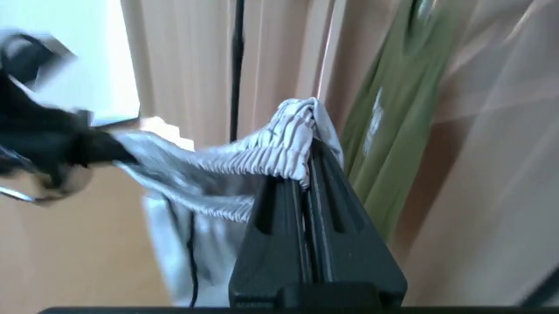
Question: Which one is closer to the lens, the point at (x=127, y=260) or the point at (x=520, y=116), in this image?
Answer: the point at (x=520, y=116)

Question: Distance between the point at (x=127, y=260) and the point at (x=520, y=116) please
Answer: 125.1 cm

Question: In this picture, how far from the camera is the point at (x=373, y=60)?
Answer: 64.3 cm

Question: Say whether the point at (x=500, y=283) is located less than 100 cm from the camera that shot this. Reply YES or NO.
Answer: YES

Question: Between the point at (x=520, y=203) and the point at (x=131, y=221), what's closest to the camera?
Answer: the point at (x=520, y=203)

Question: distance from camera to the point at (x=105, y=105)?
Answer: 165.1 cm

Question: What's the 3D distance the point at (x=520, y=203) to the point at (x=105, y=105)?
Answer: 189.2 cm

Question: If I drew a straight line from the point at (x=131, y=221) to the point at (x=373, y=60), how long would it be?
Answer: 114.2 cm

